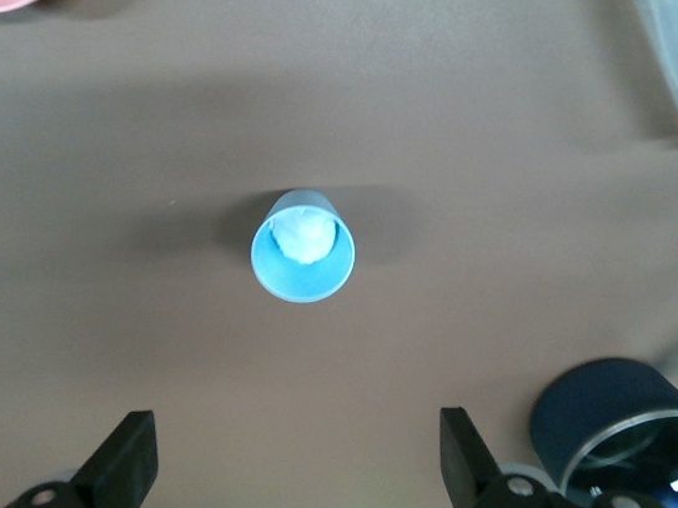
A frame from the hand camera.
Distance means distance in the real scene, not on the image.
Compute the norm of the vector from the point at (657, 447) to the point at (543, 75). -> 0.406 m.
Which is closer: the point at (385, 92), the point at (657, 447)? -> The point at (385, 92).
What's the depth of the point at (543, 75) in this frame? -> 0.388 m.
